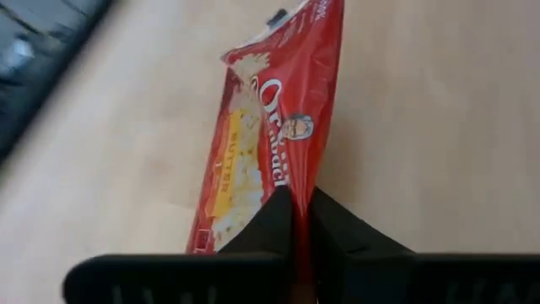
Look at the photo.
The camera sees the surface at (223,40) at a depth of 25.4 centimeters.
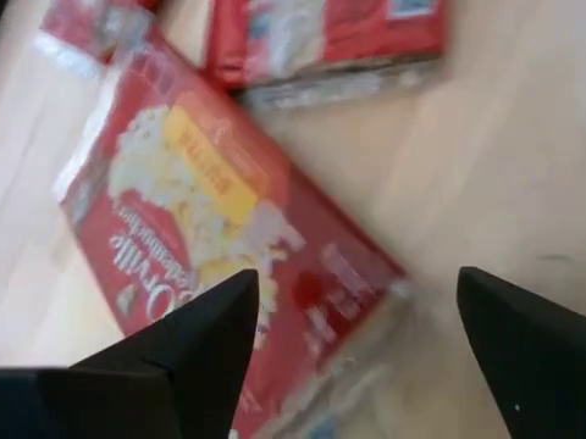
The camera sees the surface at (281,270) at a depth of 12.1 centimeters.
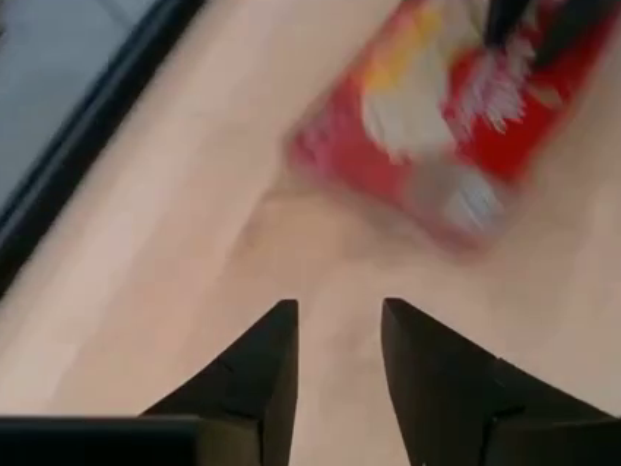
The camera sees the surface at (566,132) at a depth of 21.0 centimeters.
